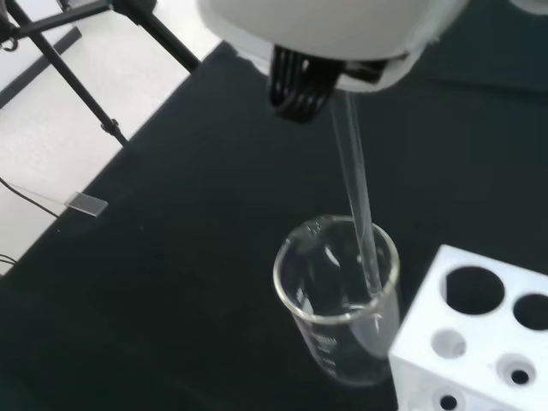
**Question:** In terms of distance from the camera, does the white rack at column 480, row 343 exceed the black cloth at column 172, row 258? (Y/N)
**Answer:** N.

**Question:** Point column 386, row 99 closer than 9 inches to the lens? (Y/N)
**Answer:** N.

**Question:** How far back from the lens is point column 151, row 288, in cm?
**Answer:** 42.9

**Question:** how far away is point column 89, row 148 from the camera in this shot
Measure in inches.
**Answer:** 73.2

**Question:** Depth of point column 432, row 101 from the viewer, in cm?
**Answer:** 48.7

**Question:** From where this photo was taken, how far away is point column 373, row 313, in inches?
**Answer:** 10.6

